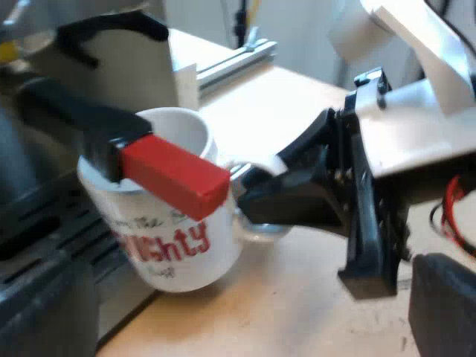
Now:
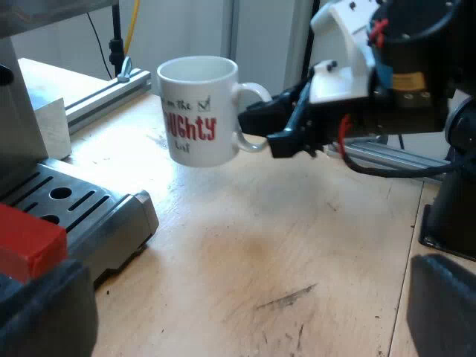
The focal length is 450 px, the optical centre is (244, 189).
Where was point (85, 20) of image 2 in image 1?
out of view
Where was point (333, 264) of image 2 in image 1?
[455, 255]
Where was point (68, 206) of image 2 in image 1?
hidden
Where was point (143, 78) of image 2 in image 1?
[269, 48]
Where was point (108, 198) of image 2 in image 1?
hidden
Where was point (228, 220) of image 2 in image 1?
hidden
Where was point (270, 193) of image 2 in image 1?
hidden
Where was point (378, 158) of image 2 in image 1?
out of view
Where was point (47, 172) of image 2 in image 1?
hidden
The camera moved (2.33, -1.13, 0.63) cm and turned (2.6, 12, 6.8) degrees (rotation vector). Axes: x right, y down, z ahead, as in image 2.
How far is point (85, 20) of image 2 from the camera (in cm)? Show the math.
In image 1: out of view, so can't triangulate
Depth by eye ≈ 153.4 cm
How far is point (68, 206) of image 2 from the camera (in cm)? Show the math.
In image 1: hidden, so can't triangulate
Depth by eye ≈ 40.3 cm
